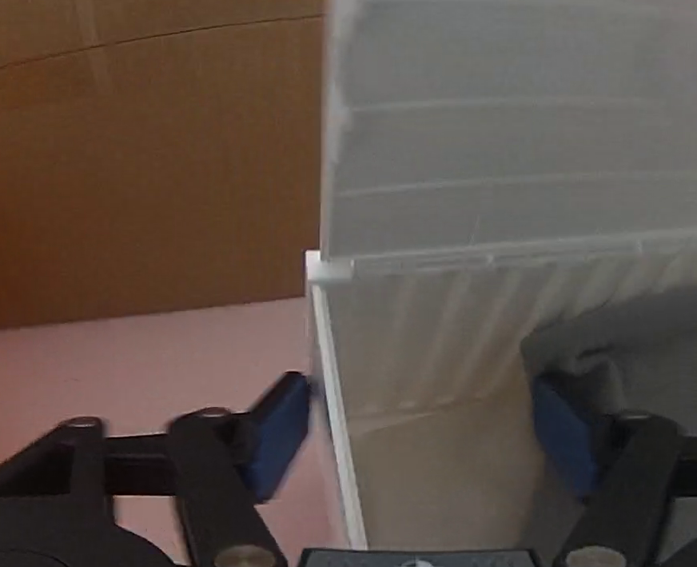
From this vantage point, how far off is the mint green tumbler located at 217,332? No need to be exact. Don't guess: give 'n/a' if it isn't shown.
n/a

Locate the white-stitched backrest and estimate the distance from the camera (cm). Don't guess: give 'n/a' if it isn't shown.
n/a

